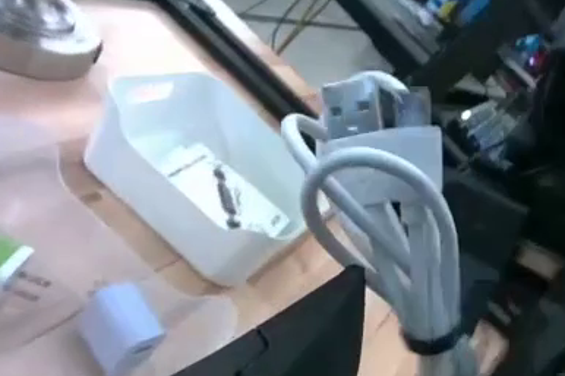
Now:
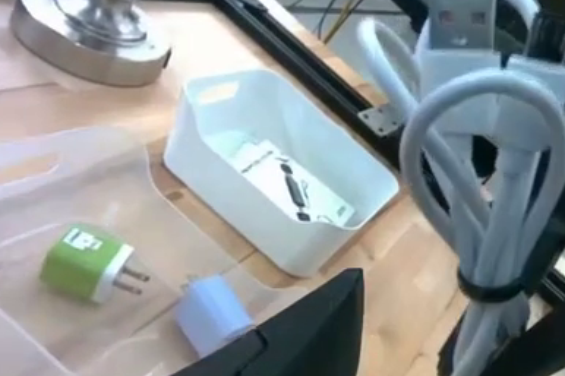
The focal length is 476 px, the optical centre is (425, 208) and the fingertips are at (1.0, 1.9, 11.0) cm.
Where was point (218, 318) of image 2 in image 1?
[126, 328]
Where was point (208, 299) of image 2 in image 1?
[116, 307]
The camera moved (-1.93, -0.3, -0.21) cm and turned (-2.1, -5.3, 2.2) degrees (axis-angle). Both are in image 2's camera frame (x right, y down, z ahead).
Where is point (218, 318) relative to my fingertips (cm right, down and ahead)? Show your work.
Same point in image 1: (126, 328)
Lens distortion: small, but the parallax is too slight for a reliable depth
Estimated depth ~ 31.6 cm
Right of the camera = (x - centre x) * depth / focal length = (218 - 425) * 31.6 / 476 = -13.7 cm
Down from the camera = (y - centre y) * depth / focal length = (318 - 208) * 31.6 / 476 = 7.3 cm
From the fingertips = (right, down, depth) - fingertips = (-13.7, 7.3, 31.6) - (1.0, 1.9, 11.0) = (-14.7, 5.4, 20.6) cm
Would closing now pinch that exact spot? no
